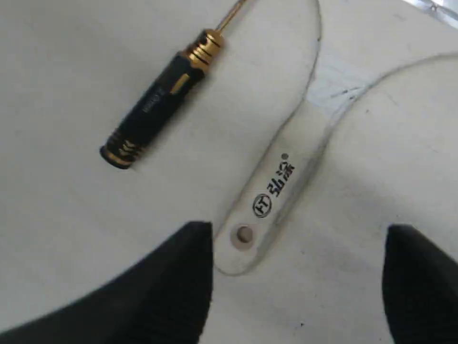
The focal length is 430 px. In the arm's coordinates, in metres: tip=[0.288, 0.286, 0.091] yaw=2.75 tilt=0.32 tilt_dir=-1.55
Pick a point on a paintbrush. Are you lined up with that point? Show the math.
Paintbrush: at (275, 186)
Where the gripper would land: (321, 195)
Gap right in the picture ≈ -0.023 m
Gap up in the picture ≈ 0.004 m
Picture right, in the arm's axes = (cos(yaw), sin(yaw)) = (cos(2.75), sin(2.75)) = (-0.924, 0.382)
Picture up, in the arm's axes = (-sin(yaw), cos(yaw)) = (-0.382, -0.924)
Move = gap right · picture right + gap up · picture up = -0.023 · (-0.924, 0.382) + 0.004 · (-0.382, -0.924) = (0.020, -0.012) m
Goal = tip + move = (0.288, 0.286) + (0.020, -0.012) = (0.308, 0.274) m
Length of the move = √(0.020² + (-0.012)²) = 0.023 m
Lined up (within 0.02 m)? 0.023 ≥ 0.02, so no
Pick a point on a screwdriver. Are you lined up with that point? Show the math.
Screwdriver: at (151, 105)
Where the gripper would land: (321, 195)
Gap right in the picture ≈ -0.089 m
Gap up in the picture ≈ 0.045 m
Picture right, in the arm's axes = (cos(yaw), sin(yaw)) = (cos(2.75), sin(2.75)) = (-0.924, 0.382)
Picture up, in the arm's axes = (-sin(yaw), cos(yaw)) = (-0.382, -0.924)
Move = gap right · picture right + gap up · picture up = -0.089 · (-0.924, 0.382) + 0.045 · (-0.382, -0.924) = (0.065, -0.076) m
Goal = tip + move = (0.288, 0.286) + (0.065, -0.076) = (0.353, 0.210) m
Length of the move = √(0.065² + (-0.076)²) = 0.100 m
Lined up (within 0.02 m)? 0.100 ≥ 0.02, so no
